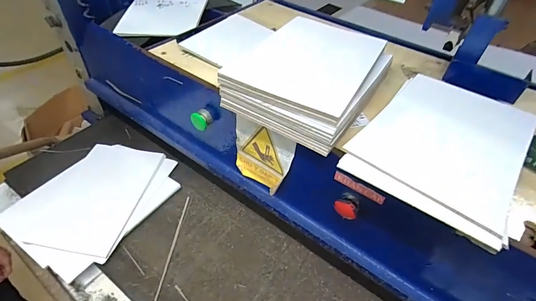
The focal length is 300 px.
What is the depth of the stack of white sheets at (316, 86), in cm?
54.0
